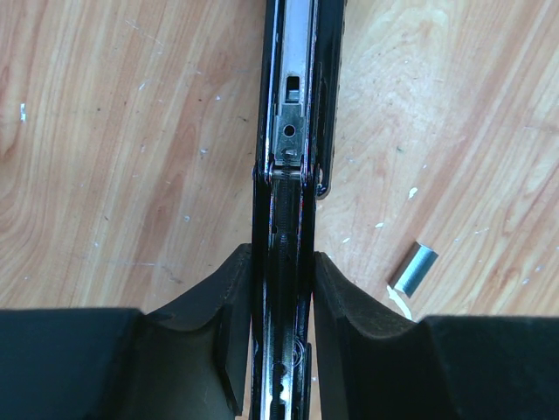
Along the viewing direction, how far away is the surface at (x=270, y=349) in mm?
about 134 millimeters
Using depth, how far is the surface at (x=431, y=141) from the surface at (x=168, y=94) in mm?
about 146 millimeters
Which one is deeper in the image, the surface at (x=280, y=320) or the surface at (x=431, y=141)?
the surface at (x=431, y=141)
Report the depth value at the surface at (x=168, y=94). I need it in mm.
about 181 millimeters
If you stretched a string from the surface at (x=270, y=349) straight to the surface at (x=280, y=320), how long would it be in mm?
about 13 millimeters
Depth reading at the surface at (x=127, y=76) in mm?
about 179 millimeters
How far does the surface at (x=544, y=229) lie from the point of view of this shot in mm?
about 201 millimeters
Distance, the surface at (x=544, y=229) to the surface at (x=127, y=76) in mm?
about 253 millimeters
